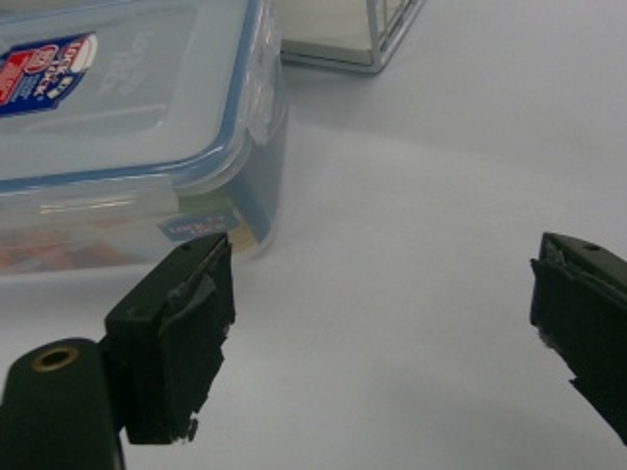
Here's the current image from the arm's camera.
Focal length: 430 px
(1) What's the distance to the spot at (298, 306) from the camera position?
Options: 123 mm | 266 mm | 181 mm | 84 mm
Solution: 181 mm
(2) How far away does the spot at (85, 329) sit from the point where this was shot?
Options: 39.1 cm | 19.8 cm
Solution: 19.8 cm
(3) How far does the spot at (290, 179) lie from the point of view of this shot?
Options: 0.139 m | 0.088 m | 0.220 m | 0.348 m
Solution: 0.220 m
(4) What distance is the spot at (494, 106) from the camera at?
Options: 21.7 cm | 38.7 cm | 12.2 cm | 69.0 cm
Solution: 21.7 cm
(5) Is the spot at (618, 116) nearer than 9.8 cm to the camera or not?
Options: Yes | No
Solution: No
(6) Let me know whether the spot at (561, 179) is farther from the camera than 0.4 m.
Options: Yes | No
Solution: No
